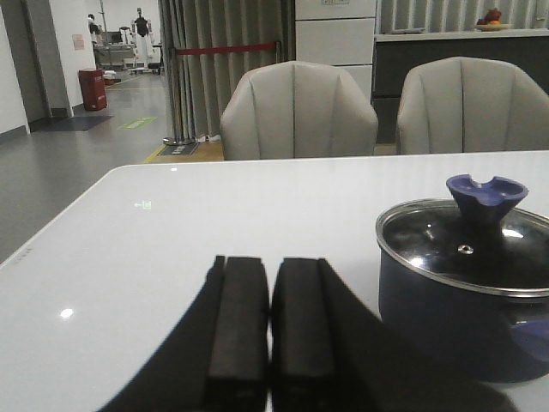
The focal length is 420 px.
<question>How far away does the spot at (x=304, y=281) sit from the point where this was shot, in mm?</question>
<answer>102 mm.</answer>
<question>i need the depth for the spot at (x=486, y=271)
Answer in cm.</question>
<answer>31.1 cm.</answer>
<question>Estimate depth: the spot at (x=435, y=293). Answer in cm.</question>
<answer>31.8 cm.</answer>
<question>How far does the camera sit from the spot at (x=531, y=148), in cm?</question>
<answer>124.3 cm.</answer>
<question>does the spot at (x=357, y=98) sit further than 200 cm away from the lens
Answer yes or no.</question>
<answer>No.</answer>
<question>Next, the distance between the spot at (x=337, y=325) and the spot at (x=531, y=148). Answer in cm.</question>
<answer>138.2 cm.</answer>
